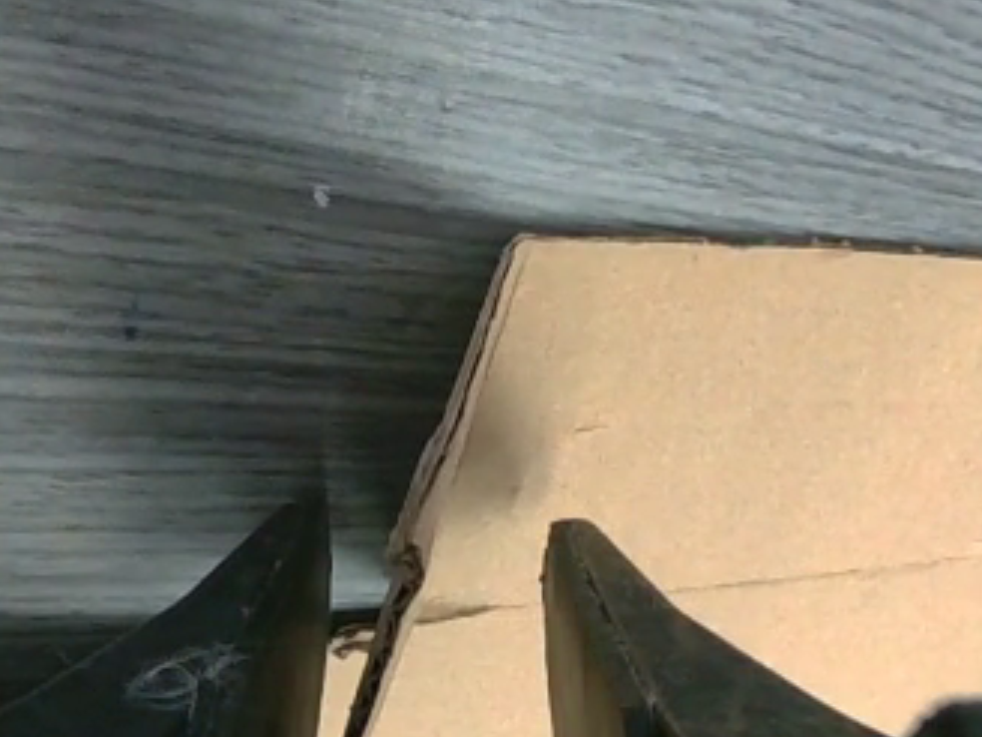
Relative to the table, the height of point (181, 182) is 0.00 metres.
